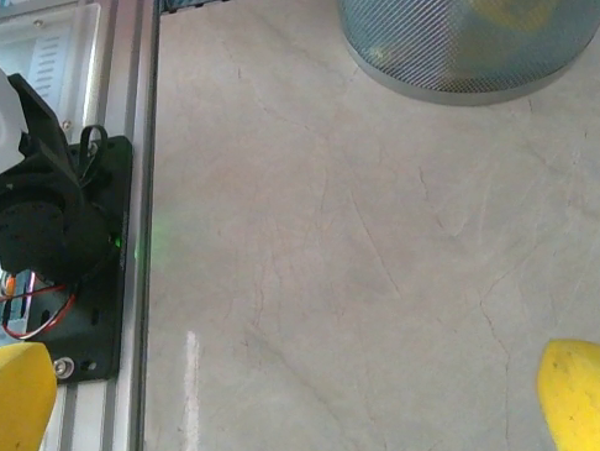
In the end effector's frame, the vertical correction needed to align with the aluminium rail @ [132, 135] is 7.7 centimeters down.
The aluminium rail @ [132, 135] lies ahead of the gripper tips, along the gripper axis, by 33.5 centimeters.
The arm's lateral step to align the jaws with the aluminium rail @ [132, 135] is 13.9 centimeters to the left.
